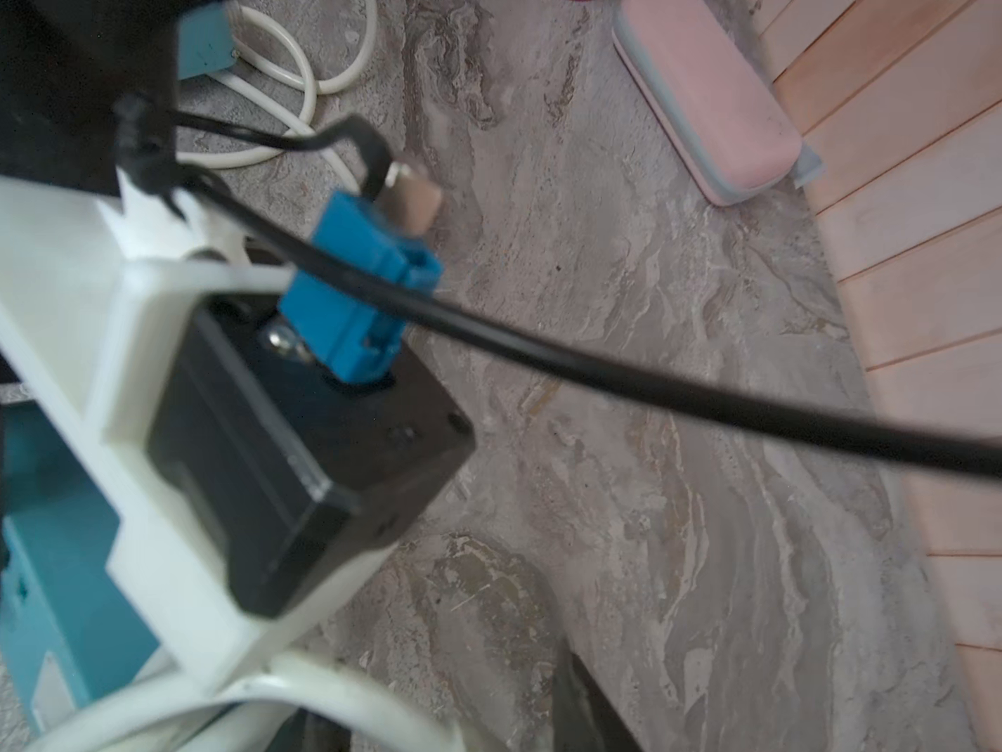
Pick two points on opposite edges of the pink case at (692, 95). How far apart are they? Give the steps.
Actual size ≈ 7.9 cm
Endpoints: (658, 119), (745, 59)
Size in pixels = √((745 - 658)² + (119 - 59)²) = 106 px
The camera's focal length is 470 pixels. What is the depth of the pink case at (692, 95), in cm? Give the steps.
Depth = focal length · actual size / size in pixels = 470 · 7.9 / 106 = 35.0 cm
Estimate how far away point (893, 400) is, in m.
0.394
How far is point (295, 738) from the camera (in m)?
0.072
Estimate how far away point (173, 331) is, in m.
0.060
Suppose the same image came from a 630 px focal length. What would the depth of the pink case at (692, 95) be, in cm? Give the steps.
Depth = focal length · actual size / size in pixels = 630 · 7.9 / 106 = 47.0 cm
